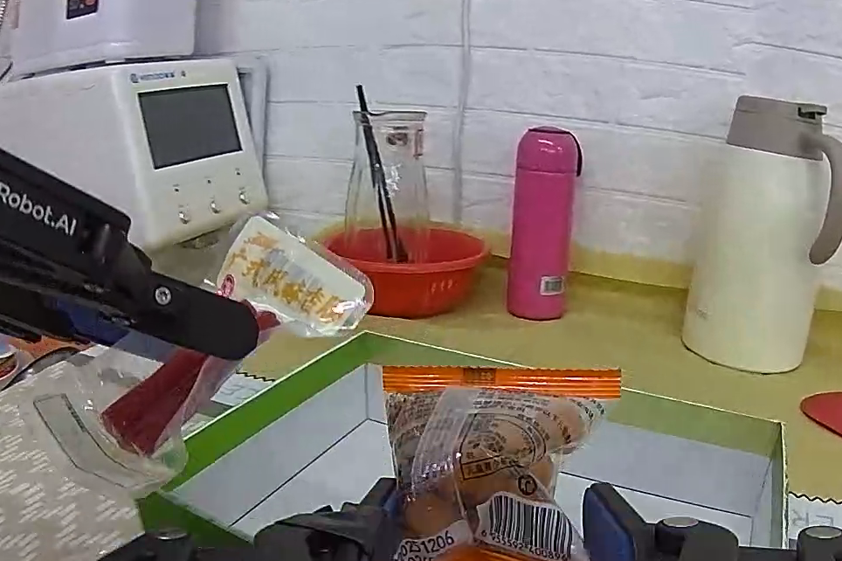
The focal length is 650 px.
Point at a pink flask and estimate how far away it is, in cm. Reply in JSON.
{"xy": [549, 152], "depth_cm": 64.1}
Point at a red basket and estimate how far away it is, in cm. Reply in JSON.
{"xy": [429, 287], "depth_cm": 65.2}
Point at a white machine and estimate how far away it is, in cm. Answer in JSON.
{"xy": [162, 141], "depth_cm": 67.1}
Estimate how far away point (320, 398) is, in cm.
40.3
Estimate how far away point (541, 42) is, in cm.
68.6
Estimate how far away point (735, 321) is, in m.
0.594
